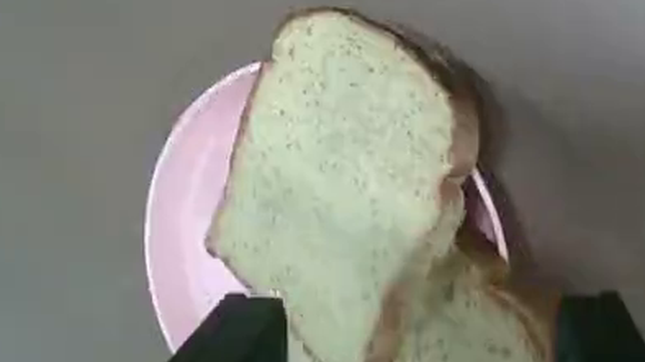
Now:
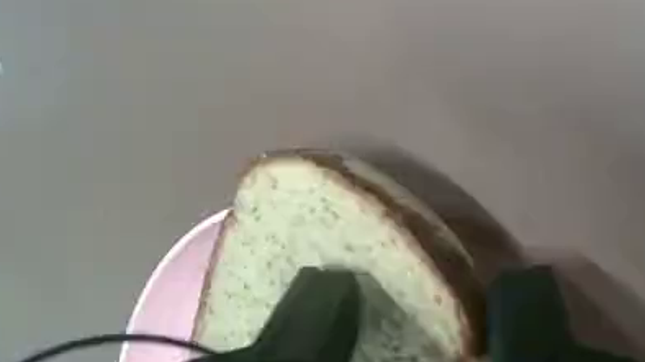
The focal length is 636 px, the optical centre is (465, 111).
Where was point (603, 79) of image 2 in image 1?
out of view
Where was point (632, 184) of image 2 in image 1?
[544, 21]
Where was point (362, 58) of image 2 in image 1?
out of view
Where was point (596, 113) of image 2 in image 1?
out of view
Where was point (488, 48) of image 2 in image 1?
out of view
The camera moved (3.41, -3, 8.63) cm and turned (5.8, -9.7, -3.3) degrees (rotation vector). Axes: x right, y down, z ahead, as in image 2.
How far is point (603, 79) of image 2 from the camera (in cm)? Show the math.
In image 1: out of view, so can't triangulate
Depth ≈ 19.3 cm
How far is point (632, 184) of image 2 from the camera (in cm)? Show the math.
In image 1: (544, 21)
Lens distortion: small
Without the rotation = (544, 21) rotated by (-5.8, 9.7, 3.3) degrees = (659, 92)
Parallax in y = 92 − 184 = -92 px
Pixels from centre = 92 − 111 = -19 px
Depth = (focal length × move down − pixels from centre × move ahead) / parallax = (636 × (-3) − (-19) × 8.63) / (-92) = (-1908 − (-163.97)) / (-92) = -1744.03 / (-92) = 19.0 cm
